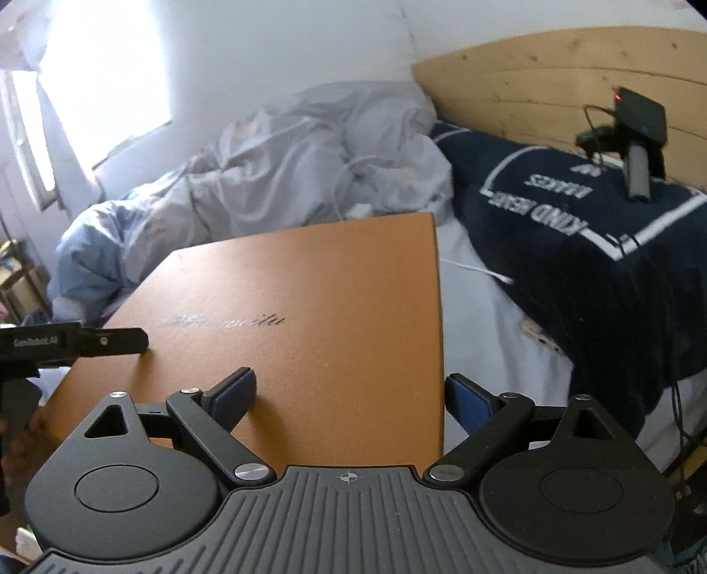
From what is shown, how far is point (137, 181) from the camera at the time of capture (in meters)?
1.097

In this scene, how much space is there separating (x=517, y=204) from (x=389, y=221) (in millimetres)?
311

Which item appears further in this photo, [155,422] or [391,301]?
[391,301]

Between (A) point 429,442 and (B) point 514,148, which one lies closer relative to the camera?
(A) point 429,442

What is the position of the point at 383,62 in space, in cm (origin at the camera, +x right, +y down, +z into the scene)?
(12.6, -90.5, 105.4)

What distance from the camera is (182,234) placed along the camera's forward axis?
2.625 ft

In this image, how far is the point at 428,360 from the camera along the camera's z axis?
120 mm

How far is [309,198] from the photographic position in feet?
2.383

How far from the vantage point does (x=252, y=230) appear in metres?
0.780

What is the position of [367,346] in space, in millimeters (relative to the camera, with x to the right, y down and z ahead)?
(7, 20, 133)

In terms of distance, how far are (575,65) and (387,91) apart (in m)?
0.628

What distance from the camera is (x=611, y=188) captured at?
28.5 centimetres

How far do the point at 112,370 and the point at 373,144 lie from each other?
81.0cm

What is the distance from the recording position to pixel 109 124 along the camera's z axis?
100.8cm

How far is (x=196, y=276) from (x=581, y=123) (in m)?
0.692

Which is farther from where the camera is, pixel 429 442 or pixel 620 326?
pixel 620 326

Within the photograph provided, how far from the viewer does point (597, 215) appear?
0.268 m
